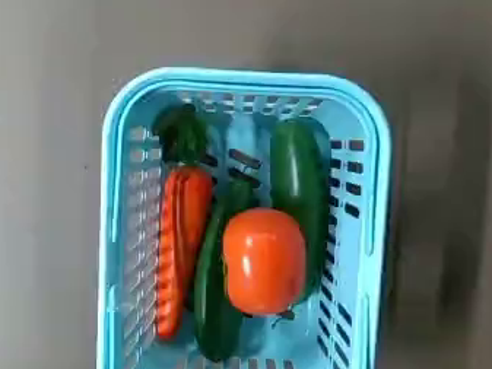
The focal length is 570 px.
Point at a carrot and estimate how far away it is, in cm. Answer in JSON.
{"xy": [181, 237], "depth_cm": 50.8}
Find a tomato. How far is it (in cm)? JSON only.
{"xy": [263, 258], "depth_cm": 44.6}
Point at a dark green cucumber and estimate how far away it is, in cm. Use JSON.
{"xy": [298, 178], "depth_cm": 50.4}
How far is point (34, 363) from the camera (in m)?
0.56
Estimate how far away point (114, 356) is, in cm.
40.4
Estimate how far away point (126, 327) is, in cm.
43.5
